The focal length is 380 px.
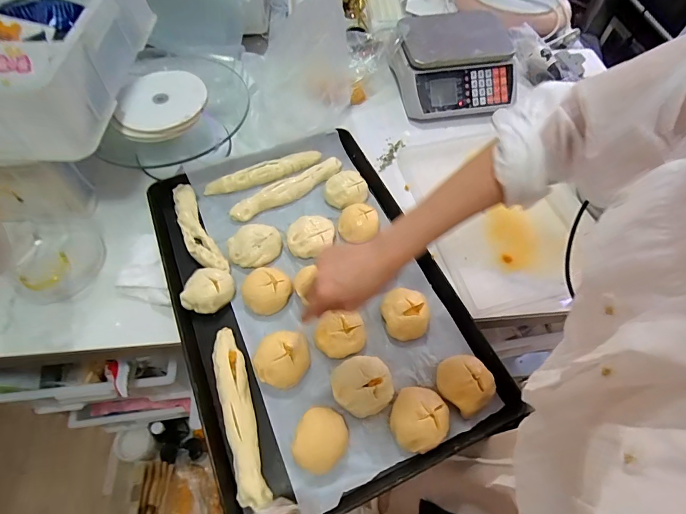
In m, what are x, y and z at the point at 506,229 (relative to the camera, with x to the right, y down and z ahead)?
(0.295, -0.050, 0.690)

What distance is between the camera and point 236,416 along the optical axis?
0.501 m

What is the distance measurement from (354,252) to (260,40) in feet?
2.918

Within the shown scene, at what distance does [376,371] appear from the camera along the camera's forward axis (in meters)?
0.524

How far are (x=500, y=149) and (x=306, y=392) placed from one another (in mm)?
402

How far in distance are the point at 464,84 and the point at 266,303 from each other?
0.617 meters

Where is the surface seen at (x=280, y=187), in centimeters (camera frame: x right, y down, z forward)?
(-11.5, -12.8, 70.5)

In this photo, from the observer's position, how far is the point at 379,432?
50.7 centimetres

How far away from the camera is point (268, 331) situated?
582mm

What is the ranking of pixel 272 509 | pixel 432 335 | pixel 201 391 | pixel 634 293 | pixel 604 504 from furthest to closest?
pixel 432 335
pixel 201 391
pixel 272 509
pixel 634 293
pixel 604 504

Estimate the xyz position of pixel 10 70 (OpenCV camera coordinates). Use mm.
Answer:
(-492, -277, 566)

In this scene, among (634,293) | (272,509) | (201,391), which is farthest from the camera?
(201,391)

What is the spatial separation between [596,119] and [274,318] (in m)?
0.469

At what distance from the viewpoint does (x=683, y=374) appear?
0.640 ft

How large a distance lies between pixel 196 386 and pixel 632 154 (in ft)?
1.779

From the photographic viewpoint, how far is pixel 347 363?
0.530 m

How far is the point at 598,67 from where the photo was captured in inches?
36.54

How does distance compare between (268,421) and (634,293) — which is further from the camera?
(268,421)

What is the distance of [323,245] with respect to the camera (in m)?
0.626

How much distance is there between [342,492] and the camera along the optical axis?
46.1cm

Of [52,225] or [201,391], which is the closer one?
[201,391]

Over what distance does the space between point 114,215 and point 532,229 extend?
758 millimetres

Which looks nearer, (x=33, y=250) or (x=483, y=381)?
(x=483, y=381)
